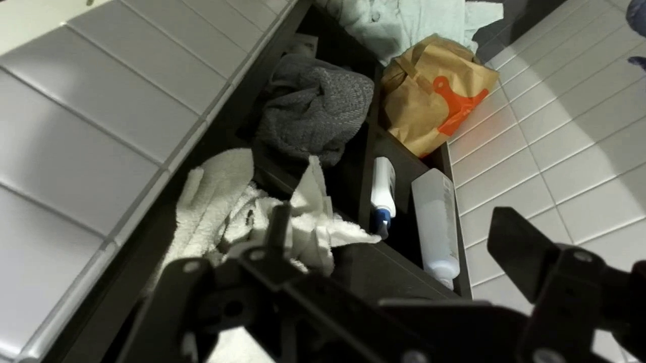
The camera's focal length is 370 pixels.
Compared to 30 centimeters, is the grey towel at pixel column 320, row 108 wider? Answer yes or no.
no

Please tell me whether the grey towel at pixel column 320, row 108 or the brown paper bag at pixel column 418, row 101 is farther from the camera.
The brown paper bag is further.

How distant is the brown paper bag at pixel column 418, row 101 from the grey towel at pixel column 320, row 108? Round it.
Roughly 24 centimeters.

